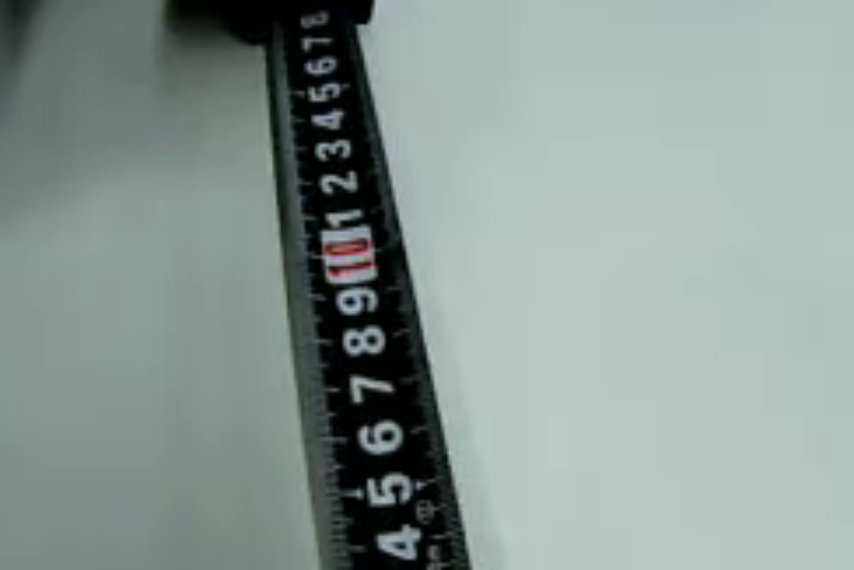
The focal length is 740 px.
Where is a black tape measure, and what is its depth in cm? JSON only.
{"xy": [386, 512], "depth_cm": 11.9}
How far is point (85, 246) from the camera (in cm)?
16.4
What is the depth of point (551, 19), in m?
0.183
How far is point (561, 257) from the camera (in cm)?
15.7
